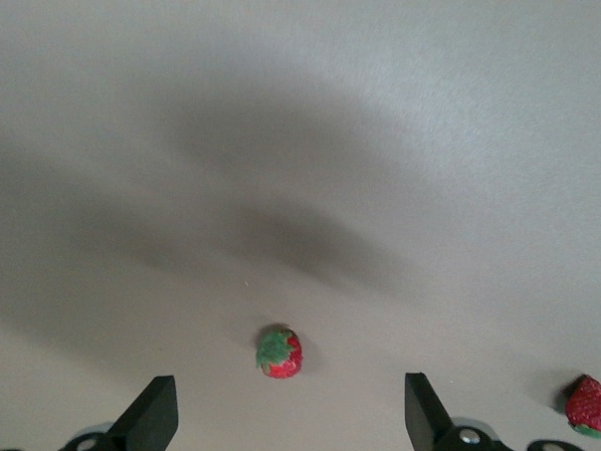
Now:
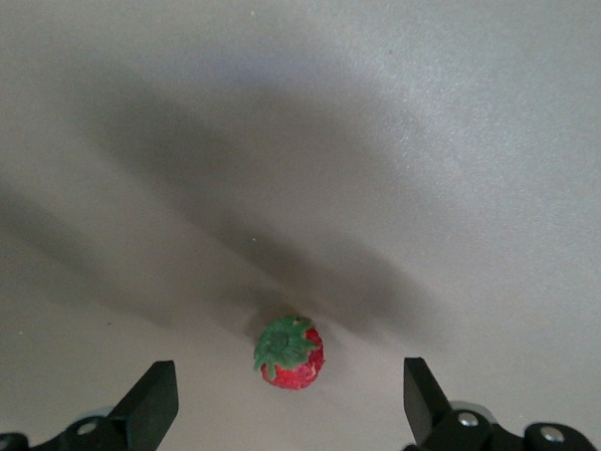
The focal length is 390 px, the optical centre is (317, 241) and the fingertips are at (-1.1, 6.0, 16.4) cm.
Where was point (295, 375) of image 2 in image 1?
[282, 369]
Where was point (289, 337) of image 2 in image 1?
[276, 344]
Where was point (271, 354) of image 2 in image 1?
[265, 356]
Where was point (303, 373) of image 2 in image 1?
[286, 366]
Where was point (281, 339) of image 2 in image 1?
[271, 346]
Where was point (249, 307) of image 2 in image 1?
[251, 328]
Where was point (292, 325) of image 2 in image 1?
[278, 336]
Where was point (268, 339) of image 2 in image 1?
[263, 347]
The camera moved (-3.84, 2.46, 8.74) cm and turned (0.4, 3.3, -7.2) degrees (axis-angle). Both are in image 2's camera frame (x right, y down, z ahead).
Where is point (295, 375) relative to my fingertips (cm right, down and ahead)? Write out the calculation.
In image 1: (282, 369)
Lens distortion: small
Corrected for the turn = (282, 369) rotated by (-0.4, -3.3, 7.2) degrees = (243, 366)
Shift in x = 243 - 295 = -52 px
Pixels from centre = 243 - 317 = -74 px
Depth = (focal length * move right - pixels from centre * move ahead) / shift = (390 * (-3.84) - (-74) * 8.74) / (-52) = (-1497.6 - (-646.76)) / (-52) = -850.84 / (-52) = 16.4 cm
Right of the camera = (x - centre x) * depth / focal length = (295 - 317) * 16.4 / 390 = -0.9 cm
Down from the camera = (y - centre y) * depth / focal length = (375 - 241) * 16.4 / 390 = 5.6 cm
From the fingertips = (right, down, depth) - fingertips = (-0.9, 5.6, 16.4) - (-1.1, 6.0, 16.4) = (0.2, -0.4, 0.0) cm
If I closed now, would that point be between the fingertips? yes
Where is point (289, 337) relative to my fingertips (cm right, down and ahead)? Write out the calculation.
In image 1: (276, 344)
Lens distortion: small
Corrected for the turn = (276, 344) rotated by (-0.4, -3.3, 7.2) degrees = (240, 340)
Shift in x = 240 - 289 = -49 px
Pixels from centre = 240 - 317 = -77 px
Depth = (focal length * move right - pixels from centre * move ahead) / shift = (390 * (-3.84) - (-77) * 8.74) / (-49) = (-1497.6 - (-672.98)) / (-49) = -824.62 / (-49) = 16.8 cm
Right of the camera = (x - centre x) * depth / focal length = (289 - 317) * 16.8 / 390 = -1.2 cm
Down from the camera = (y - centre y) * depth / focal length = (337 - 241) * 16.8 / 390 = 4.1 cm
From the fingertips = (right, down, depth) - fingertips = (-1.2, 4.1, 16.8) - (-1.1, 6.0, 16.4) = (-0.1, -1.9, 0.4) cm
If I closed now, would that point be between the fingertips? maybe
